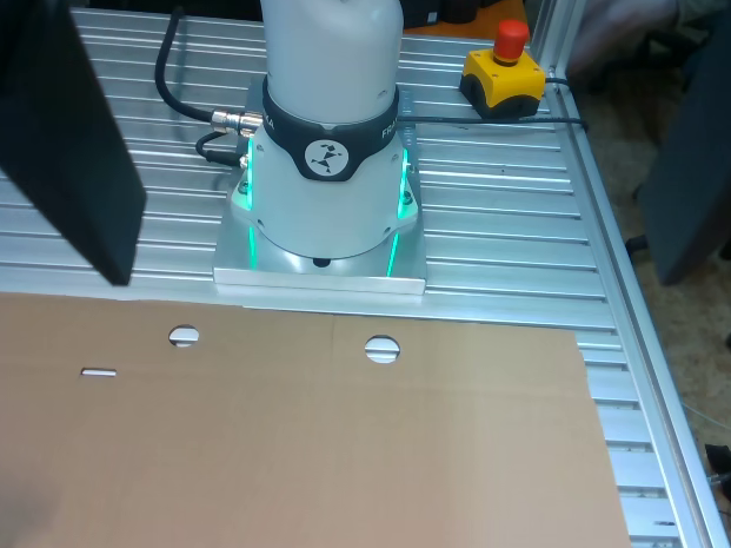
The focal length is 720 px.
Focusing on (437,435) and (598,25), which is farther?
(598,25)

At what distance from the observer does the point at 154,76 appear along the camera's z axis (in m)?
0.848

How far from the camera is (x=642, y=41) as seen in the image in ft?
8.853

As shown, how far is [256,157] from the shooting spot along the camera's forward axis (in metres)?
0.624

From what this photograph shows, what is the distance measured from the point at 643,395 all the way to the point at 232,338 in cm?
35.7

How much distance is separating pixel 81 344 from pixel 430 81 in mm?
563

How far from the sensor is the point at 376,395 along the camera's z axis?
0.603 m

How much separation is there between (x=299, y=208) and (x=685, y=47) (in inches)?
97.02

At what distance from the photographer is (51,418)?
0.563m

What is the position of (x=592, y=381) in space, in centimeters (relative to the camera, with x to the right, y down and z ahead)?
(19.8, 9.3, 63.5)

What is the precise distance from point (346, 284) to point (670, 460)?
0.310 m

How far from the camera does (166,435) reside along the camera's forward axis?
561 millimetres

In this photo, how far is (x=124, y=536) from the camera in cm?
50.6

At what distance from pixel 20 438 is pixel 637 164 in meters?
2.184

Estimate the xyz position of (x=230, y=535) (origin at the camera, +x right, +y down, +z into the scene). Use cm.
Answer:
(-9.4, 18.3, 51.2)

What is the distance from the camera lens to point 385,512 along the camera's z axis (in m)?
0.534

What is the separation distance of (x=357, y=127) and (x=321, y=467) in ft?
0.845

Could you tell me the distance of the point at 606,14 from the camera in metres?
2.012

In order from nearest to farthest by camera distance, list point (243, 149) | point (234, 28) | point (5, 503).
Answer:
point (5, 503)
point (243, 149)
point (234, 28)

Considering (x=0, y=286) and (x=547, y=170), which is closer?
(x=0, y=286)

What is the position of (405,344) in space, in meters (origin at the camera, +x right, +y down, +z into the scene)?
(0.036, 0.063, 0.644)

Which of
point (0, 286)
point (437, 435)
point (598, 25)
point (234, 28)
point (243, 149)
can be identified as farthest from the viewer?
point (598, 25)

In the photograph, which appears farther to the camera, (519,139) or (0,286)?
(519,139)
